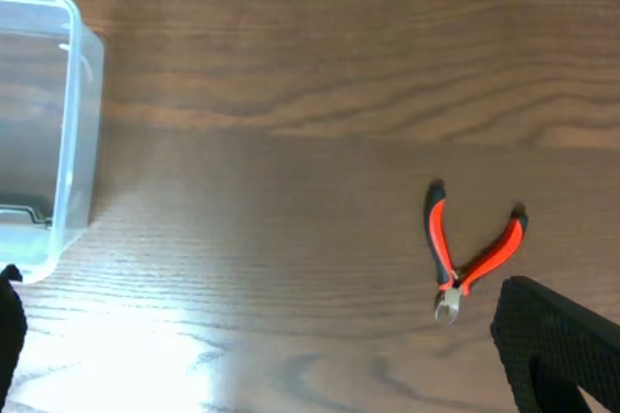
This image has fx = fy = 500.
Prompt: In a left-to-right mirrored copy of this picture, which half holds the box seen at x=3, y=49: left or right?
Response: right

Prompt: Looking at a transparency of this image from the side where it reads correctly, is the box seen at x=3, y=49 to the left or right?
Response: left

